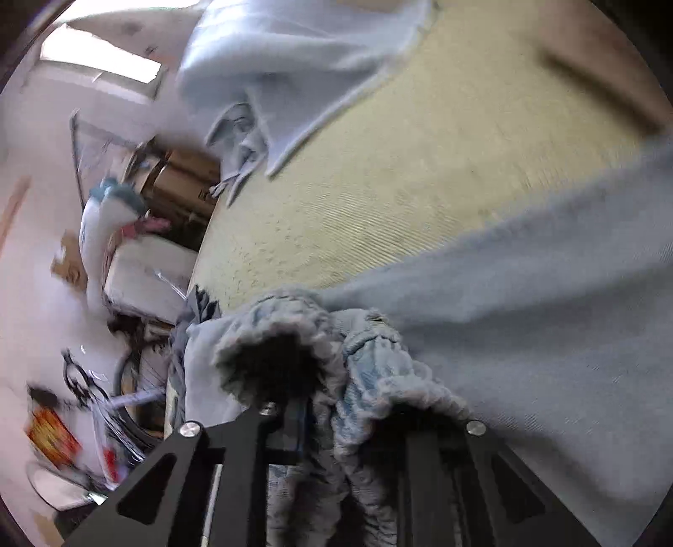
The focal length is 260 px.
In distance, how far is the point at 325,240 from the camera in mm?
219

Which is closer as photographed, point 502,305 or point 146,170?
point 502,305

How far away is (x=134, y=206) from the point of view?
2.476 feet

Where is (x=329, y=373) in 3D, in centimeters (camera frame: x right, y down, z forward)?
(-0.1, 2.9, 9.0)

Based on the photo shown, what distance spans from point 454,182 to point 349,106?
0.797 feet

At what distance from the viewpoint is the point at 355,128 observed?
0.818 ft

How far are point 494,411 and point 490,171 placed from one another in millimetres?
124

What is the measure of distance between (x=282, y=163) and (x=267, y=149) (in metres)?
0.200

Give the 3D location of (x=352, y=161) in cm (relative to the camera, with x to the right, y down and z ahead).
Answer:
(1.9, -12.5, 22.8)

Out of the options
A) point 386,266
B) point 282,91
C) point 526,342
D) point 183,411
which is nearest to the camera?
point 526,342

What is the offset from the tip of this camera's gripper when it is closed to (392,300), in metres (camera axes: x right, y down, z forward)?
(0.032, -0.032, 0.012)

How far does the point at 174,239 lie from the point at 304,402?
4.162ft

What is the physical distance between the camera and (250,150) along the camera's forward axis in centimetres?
59.2

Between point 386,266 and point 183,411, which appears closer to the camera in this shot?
point 386,266

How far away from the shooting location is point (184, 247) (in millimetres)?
1043

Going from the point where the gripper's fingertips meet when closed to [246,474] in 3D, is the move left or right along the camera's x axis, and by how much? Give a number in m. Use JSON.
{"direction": "left", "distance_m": 0.023}

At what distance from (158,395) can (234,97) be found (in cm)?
148.3

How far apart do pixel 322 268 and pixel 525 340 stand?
0.513 ft

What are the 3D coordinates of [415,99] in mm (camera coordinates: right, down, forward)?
(77, -182, 186)

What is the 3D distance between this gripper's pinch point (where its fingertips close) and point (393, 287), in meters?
0.053

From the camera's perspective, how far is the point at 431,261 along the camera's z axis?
12.9cm

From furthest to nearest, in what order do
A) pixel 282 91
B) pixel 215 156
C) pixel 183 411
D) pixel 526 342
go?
pixel 215 156 → pixel 282 91 → pixel 183 411 → pixel 526 342

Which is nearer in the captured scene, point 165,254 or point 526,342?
point 526,342

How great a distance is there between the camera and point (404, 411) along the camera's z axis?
7.5cm

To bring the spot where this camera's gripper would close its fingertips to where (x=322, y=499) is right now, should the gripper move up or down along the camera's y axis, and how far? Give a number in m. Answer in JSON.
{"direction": "down", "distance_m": 0.054}

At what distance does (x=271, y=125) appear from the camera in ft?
1.592

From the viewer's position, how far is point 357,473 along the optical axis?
0.079m
